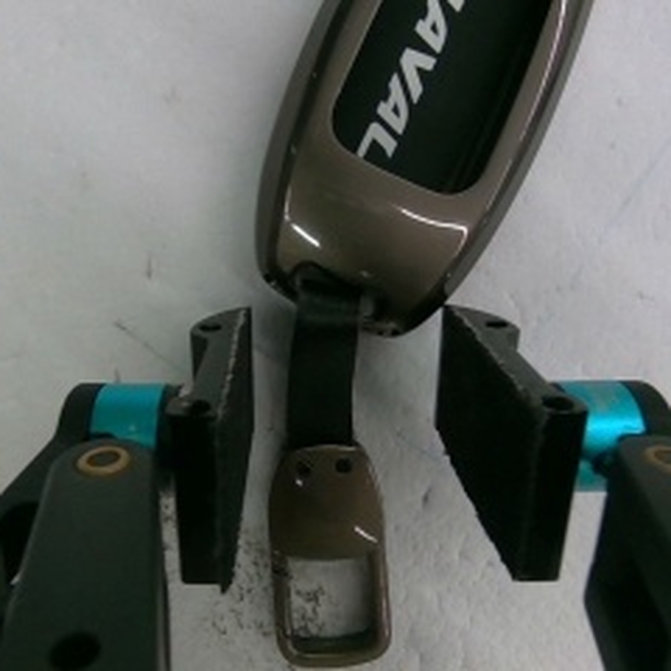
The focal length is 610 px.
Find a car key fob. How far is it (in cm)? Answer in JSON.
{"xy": [426, 79], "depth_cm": 9.1}
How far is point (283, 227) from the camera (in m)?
0.082
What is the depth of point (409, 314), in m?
0.085
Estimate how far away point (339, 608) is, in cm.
11.3
